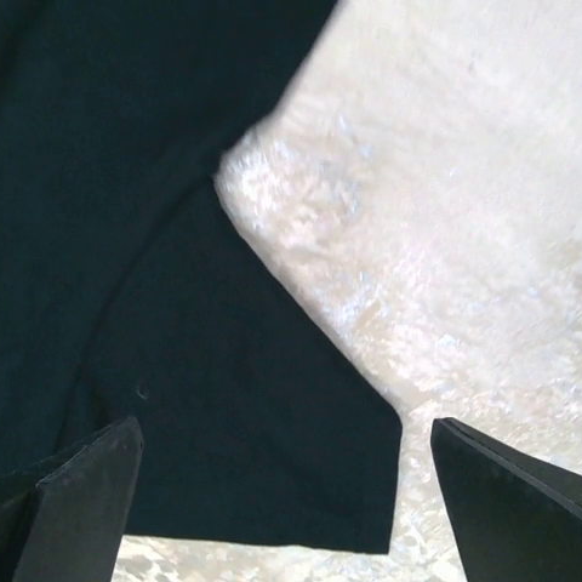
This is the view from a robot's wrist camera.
Relative to the gripper, is the garment located at (26, 294) on the left? Answer yes or no.
=> yes
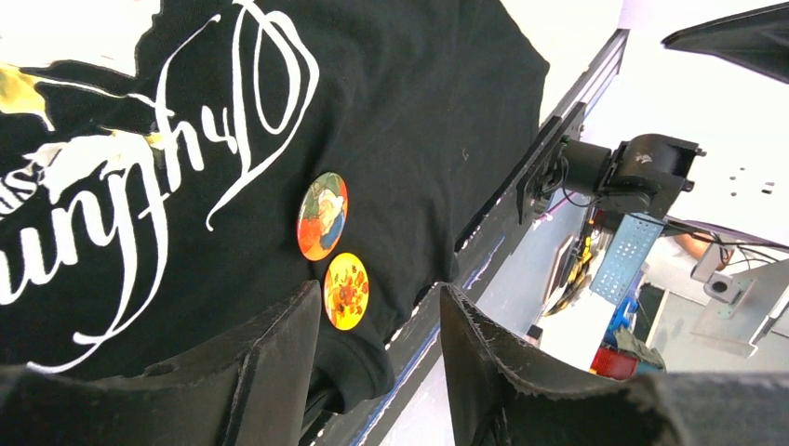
Relative to the gripper, is the fabric located at (179, 118) on the left? Answer yes or no.
=> yes
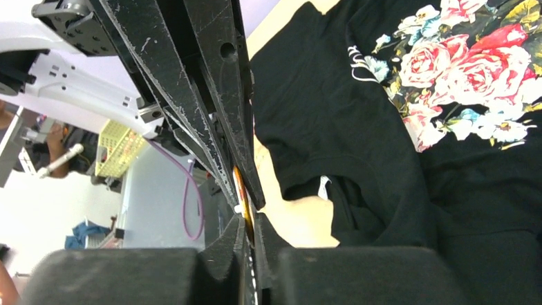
Relative to the gripper, is the black cloth located at (331, 131) on the left? Answer yes or no.
=> no
